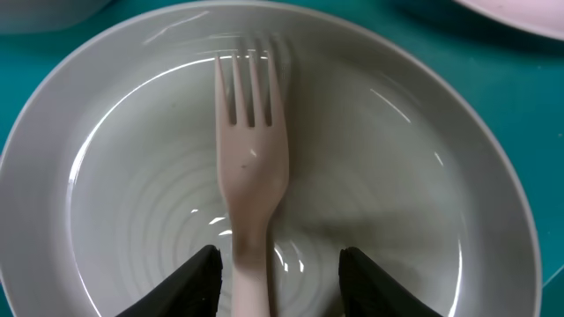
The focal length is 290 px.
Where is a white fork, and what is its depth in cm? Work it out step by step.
Pixel: (251, 145)
Opposite edges: (219, 186), (286, 183)
Size in pixels = sqrt((286 - 219)**2 + (186 - 183)**2) = 67 px
Actual size ~ 2.4 cm
Distance from the camera = focal length * actual size / size in pixels = 290 * 2.4 / 67 = 10.4 cm
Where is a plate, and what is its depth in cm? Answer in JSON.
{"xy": [406, 190], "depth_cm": 9.9}
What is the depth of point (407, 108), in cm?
9.3
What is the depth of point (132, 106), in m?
0.105
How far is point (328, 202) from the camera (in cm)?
10.6
